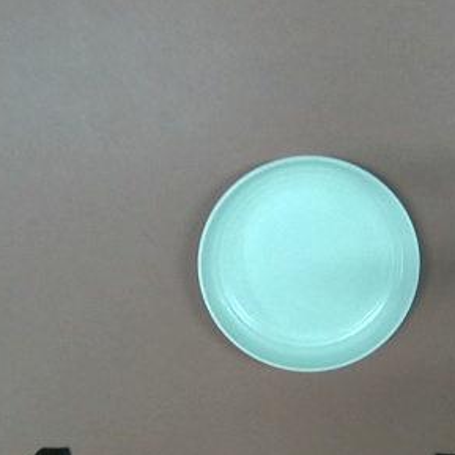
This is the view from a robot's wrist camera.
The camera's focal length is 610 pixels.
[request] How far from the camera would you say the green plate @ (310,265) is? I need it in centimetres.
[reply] 56.5 cm
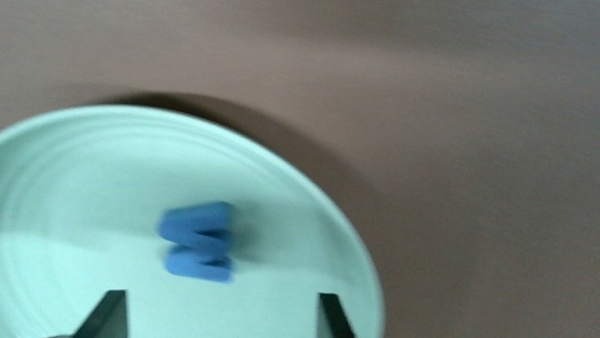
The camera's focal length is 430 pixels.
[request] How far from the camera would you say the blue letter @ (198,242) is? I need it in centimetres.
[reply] 18.6 cm
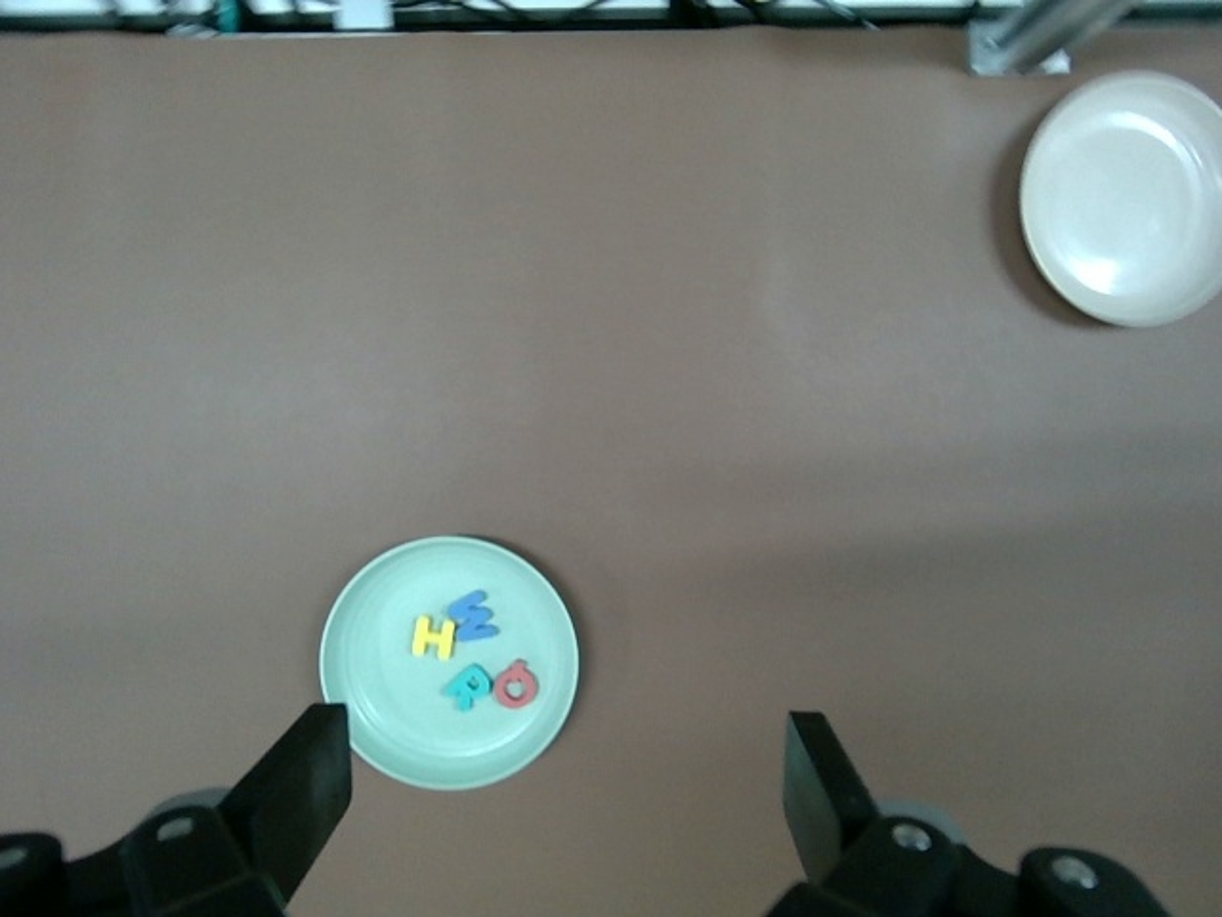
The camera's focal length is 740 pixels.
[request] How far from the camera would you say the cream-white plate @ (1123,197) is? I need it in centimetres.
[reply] 60.7 cm
